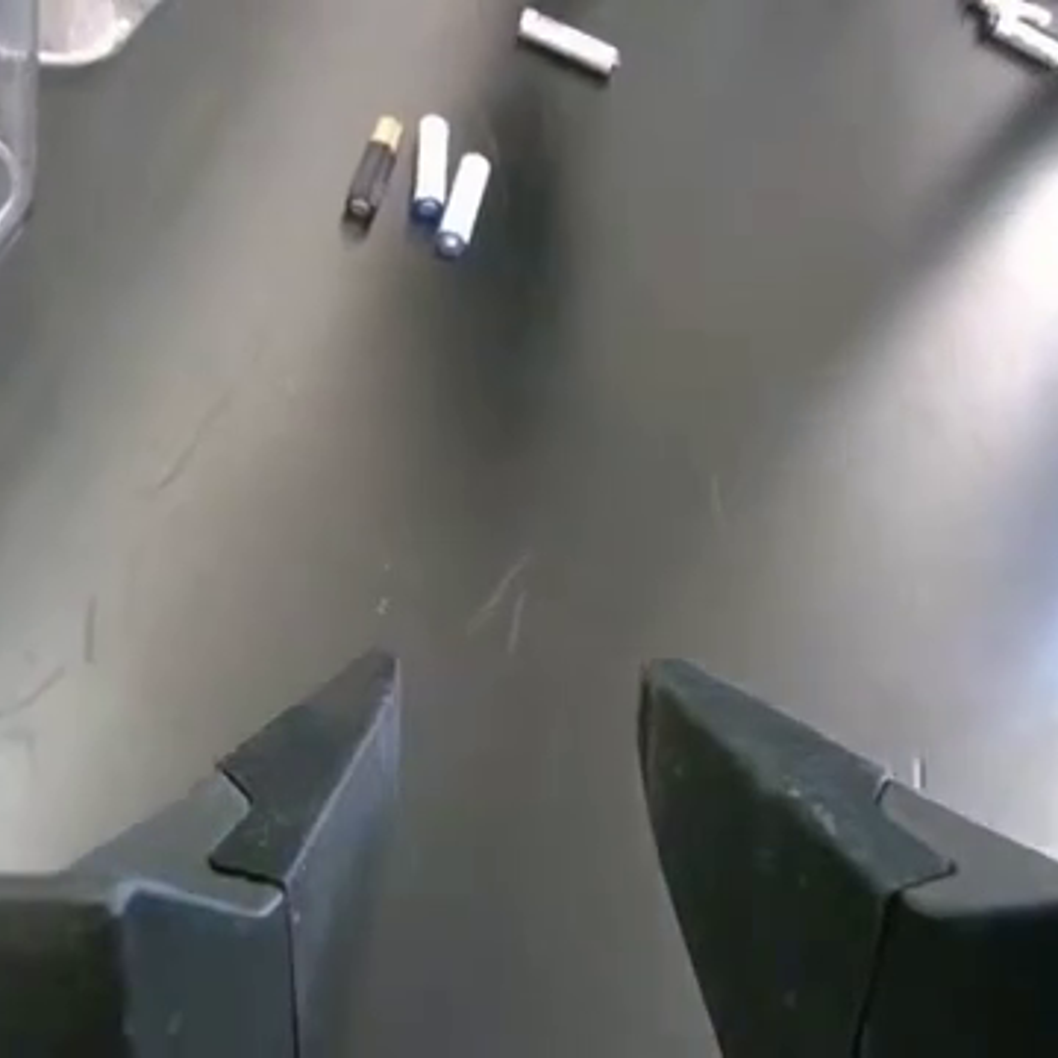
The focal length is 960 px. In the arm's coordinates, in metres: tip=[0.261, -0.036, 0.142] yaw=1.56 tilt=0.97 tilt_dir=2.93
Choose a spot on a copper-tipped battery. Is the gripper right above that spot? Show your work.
Copper-tipped battery: at (380, 151)
Where the gripper would land: (321, 932)
Gap right in the image ~ -0.003 m
Gap up in the image ~ 0.245 m
Image right, in the arm's axes = (cos(yaw), sin(yaw)) = (cos(1.56), sin(1.56)) = (0.011, 1.000)
Image up, in the arm's axes = (-sin(yaw), cos(yaw)) = (-1.000, 0.011)
Move = gap right * image right + gap up * image up = -0.003 * (0.011, 1.000) + 0.245 * (-1.000, 0.011) = (-0.245, 0.000) m
Goal = tip + move = (0.261, -0.036) + (-0.245, 0.000) = (0.016, -0.036) m
Length of the move = sqrt((-0.245)**2 + 0.000**2) = 0.245 m
Lined up (within 0.02 m)? 0.245 >= 0.02, so no
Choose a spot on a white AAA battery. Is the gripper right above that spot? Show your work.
White AAA battery: at (433, 130)
Where the gripper would land: (321, 932)
Gap right in the image ~ 0.015 m
Gap up in the image ~ 0.260 m
Image right, in the arm's axes = (cos(yaw), sin(yaw)) = (cos(1.56), sin(1.56)) = (0.011, 1.000)
Image up, in the arm's axes = (-sin(yaw), cos(yaw)) = (-1.000, 0.011)
Move = gap right * image right + gap up * image up = 0.015 * (0.011, 1.000) + 0.260 * (-1.000, 0.011) = (-0.260, 0.018) m
Goal = tip + move = (0.261, -0.036) + (-0.260, 0.018) = (0.001, -0.018) m
Length of the move = sqrt((-0.260)**2 + 0.018**2) = 0.261 m
Lined up (within 0.02 m)? 0.261 >= 0.02, so no
